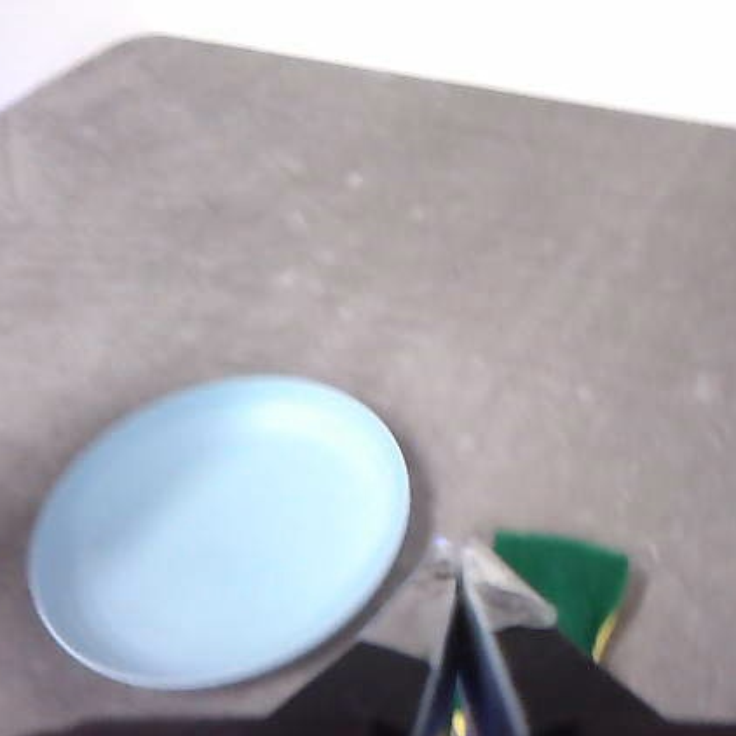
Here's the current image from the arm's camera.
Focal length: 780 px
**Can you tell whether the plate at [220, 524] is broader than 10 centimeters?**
yes

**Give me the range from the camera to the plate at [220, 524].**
44.2 centimeters

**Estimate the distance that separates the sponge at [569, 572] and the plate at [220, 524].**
19.8 centimeters

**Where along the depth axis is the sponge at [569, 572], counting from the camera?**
37.7 centimeters

